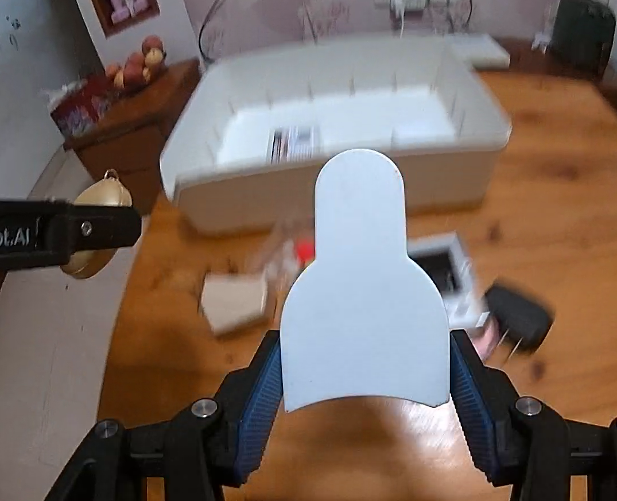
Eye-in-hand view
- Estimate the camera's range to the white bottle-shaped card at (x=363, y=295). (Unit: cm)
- The camera is 10.2 centimetres from the white bottle-shaped card at (x=363, y=295).
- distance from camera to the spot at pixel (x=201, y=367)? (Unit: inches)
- About 10.6 inches from the camera.
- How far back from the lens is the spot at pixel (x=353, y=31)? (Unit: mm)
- The camera is 1205 millimetres from the spot at pixel (x=353, y=31).
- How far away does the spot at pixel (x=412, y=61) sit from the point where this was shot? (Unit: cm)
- Estimated at 40.1 centimetres.
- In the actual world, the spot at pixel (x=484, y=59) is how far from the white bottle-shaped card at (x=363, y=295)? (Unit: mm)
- About 1190 millimetres apart.
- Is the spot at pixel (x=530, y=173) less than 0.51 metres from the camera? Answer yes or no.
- yes
